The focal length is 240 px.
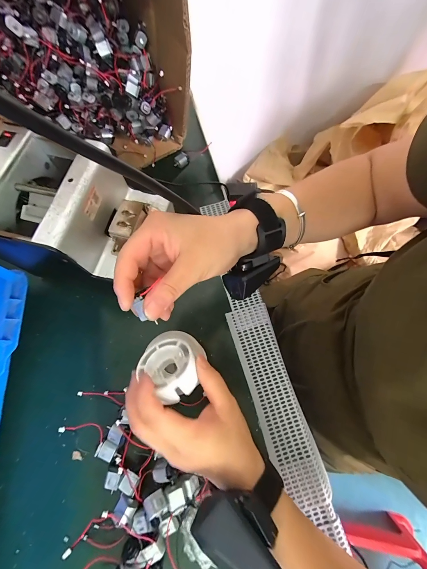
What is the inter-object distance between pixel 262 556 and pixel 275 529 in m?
0.022

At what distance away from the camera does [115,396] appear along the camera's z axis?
289 millimetres

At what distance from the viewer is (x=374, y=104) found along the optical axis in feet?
1.927

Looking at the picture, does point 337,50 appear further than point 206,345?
Yes

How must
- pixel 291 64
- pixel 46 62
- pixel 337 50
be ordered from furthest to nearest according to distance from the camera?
pixel 291 64 → pixel 337 50 → pixel 46 62

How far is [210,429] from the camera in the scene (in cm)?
18.8

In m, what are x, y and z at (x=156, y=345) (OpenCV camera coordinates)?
(-0.057, 0.061, 0.234)

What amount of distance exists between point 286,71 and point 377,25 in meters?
0.272

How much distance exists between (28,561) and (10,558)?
1.9 centimetres

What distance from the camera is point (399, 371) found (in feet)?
0.648

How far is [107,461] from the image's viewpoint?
258 millimetres

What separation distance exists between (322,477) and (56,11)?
66.6cm

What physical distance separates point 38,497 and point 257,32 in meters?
1.010

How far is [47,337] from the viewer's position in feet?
1.056

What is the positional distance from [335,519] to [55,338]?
0.395 metres

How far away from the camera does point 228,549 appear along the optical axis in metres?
0.157

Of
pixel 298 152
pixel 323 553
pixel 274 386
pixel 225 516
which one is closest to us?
pixel 225 516

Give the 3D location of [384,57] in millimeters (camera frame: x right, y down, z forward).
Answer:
(479, -637, 659)

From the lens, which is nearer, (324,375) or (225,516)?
(225,516)

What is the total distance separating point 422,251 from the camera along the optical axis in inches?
7.52

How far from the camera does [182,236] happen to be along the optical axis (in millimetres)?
178

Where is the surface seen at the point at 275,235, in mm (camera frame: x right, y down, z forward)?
(57, -45, 217)

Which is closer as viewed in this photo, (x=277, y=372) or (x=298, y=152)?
(x=277, y=372)
